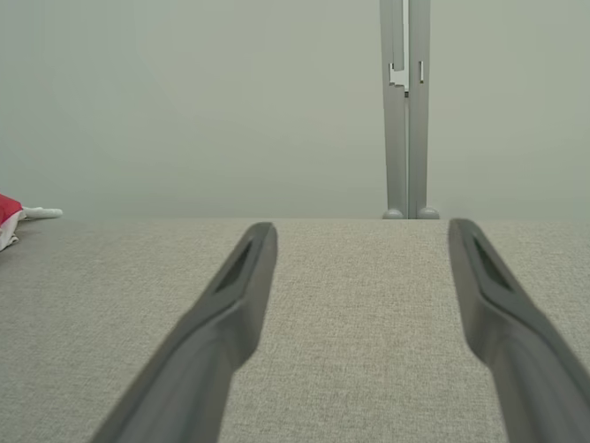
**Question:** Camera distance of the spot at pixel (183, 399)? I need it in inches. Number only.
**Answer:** 3

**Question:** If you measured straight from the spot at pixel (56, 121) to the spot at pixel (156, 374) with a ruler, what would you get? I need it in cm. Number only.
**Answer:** 96

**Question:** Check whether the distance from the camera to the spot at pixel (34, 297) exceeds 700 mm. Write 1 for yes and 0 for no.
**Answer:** 0

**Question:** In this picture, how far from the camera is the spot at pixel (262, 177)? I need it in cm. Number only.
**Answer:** 84

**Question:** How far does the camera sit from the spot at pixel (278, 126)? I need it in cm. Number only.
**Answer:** 78

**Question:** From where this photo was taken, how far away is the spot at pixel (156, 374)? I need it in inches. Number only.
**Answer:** 3

